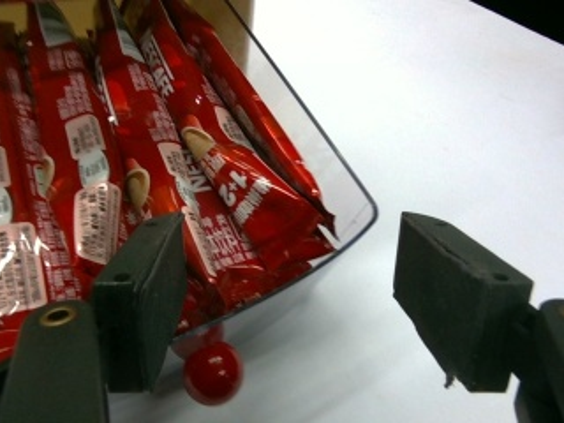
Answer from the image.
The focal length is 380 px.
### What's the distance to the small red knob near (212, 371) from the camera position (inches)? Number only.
4.1

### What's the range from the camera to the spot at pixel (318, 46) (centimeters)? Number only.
32.7

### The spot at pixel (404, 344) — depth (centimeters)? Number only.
15.3

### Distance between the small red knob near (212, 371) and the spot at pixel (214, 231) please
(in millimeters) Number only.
38

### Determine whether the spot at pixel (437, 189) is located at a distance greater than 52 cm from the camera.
Nope

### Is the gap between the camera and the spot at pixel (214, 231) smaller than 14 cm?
Yep

